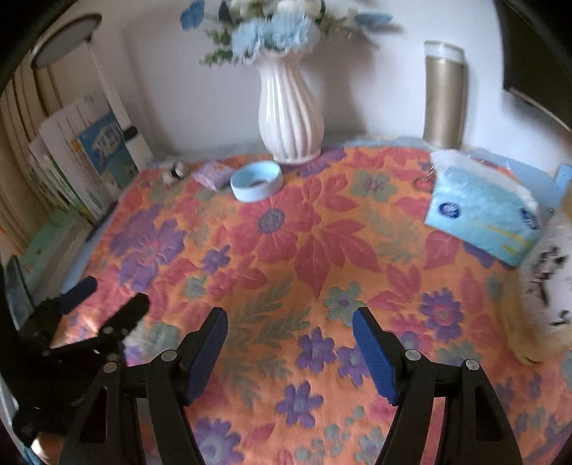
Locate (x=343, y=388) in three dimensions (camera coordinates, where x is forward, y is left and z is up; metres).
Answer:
(0.123, -0.036, -0.089)

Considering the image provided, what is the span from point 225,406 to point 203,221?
211mm

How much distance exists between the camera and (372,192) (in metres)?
0.236

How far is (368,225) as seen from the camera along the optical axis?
0.677ft

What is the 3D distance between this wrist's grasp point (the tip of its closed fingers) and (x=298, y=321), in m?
0.035

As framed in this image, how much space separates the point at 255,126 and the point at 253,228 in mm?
266

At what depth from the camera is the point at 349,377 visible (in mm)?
127

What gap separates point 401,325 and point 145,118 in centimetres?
61.0

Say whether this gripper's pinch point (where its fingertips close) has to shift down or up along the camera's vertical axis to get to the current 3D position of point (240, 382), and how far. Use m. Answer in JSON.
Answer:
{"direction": "down", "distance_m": 0.056}

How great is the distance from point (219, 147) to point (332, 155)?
0.247 metres

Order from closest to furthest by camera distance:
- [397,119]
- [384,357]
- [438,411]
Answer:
[384,357] < [438,411] < [397,119]

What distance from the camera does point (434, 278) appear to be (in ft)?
0.515

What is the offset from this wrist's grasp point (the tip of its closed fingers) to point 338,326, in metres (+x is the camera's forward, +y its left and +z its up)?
(0.023, -0.035, -0.017)

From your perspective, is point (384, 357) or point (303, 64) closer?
point (384, 357)

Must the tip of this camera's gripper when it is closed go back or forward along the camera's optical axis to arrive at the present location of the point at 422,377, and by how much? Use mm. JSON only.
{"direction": "back", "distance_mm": 72}

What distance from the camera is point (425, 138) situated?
30.1 cm

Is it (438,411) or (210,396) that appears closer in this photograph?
(438,411)

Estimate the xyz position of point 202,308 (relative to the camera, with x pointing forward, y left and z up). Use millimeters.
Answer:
(182, 76, -49)

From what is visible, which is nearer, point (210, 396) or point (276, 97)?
point (210, 396)

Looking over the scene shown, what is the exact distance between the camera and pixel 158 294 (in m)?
0.201

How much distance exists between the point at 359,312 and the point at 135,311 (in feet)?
0.490

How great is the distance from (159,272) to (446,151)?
1.159 ft

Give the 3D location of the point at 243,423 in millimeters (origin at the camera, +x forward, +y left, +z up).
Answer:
(117, 31, -117)

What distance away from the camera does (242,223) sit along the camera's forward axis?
243 mm

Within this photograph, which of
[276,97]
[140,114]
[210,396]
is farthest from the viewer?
[140,114]

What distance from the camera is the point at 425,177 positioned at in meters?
0.235

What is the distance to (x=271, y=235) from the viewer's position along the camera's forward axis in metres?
0.222
